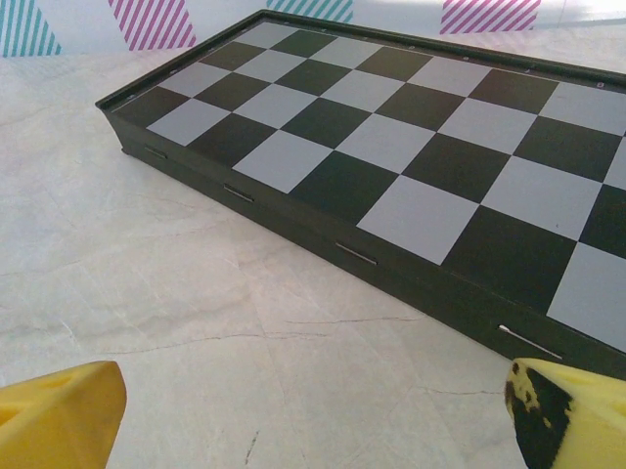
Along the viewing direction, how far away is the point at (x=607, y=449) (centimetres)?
6.3 cm
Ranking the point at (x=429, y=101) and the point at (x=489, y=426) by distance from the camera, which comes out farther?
the point at (x=429, y=101)
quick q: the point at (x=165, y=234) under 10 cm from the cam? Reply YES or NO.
NO
